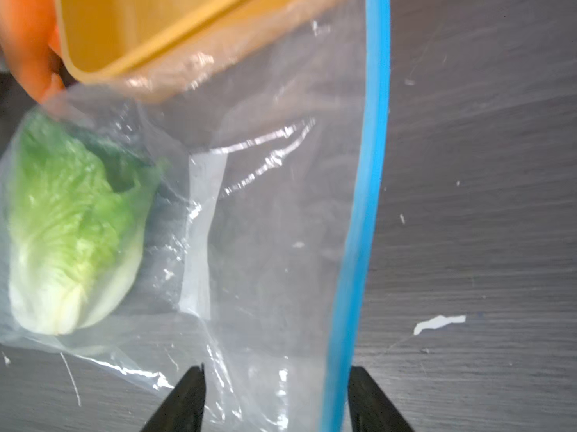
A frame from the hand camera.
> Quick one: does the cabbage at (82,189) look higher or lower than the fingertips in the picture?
higher
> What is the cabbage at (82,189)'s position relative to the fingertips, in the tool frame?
139mm left, 31mm up and 109mm forward
